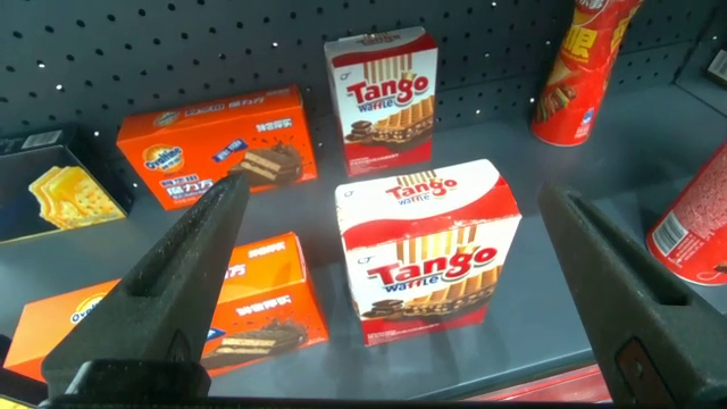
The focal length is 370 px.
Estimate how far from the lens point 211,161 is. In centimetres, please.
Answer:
38.1 cm
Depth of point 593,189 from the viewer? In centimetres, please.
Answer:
39.4 cm
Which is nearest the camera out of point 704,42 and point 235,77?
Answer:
point 235,77
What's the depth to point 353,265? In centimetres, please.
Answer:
20.3 cm
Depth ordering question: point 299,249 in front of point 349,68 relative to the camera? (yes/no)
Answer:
yes
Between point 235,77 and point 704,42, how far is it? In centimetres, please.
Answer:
57.8 cm
